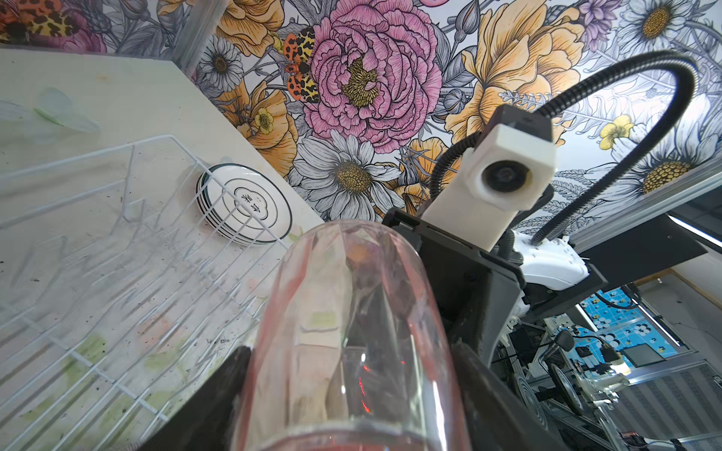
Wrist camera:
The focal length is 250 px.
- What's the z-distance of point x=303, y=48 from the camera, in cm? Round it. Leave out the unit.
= 62
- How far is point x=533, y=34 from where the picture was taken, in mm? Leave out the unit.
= 522
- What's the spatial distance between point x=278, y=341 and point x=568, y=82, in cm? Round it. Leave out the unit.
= 74
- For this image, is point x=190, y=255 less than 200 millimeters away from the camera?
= No.
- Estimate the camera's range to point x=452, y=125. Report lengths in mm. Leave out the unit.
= 623
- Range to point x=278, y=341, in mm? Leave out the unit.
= 72
